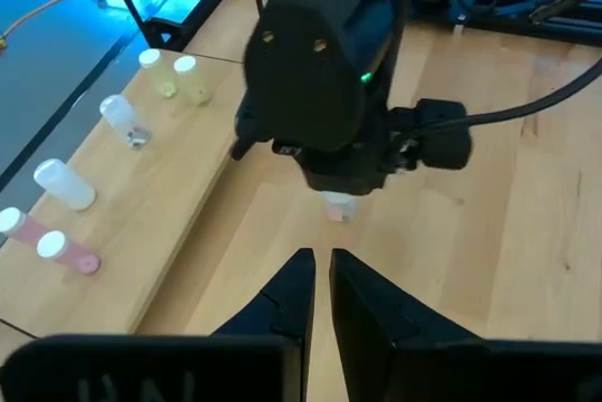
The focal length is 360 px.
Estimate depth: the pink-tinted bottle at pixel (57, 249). Approx. 0.328 metres.
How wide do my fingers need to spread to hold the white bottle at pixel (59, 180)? Approx. 0.033 metres.
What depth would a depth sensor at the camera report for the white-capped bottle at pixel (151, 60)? Approx. 0.441 metres.
